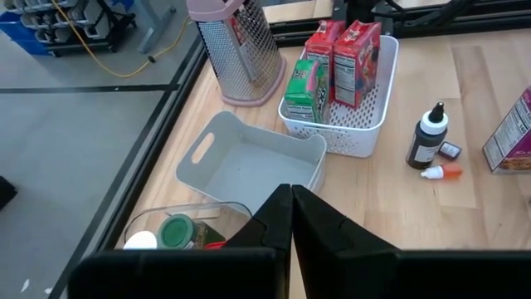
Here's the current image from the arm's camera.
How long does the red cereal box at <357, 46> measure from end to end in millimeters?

130 millimeters.

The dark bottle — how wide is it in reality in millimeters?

35 millimeters.

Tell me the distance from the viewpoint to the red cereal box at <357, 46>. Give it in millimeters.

380 millimeters.

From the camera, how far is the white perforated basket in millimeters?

357 millimeters.

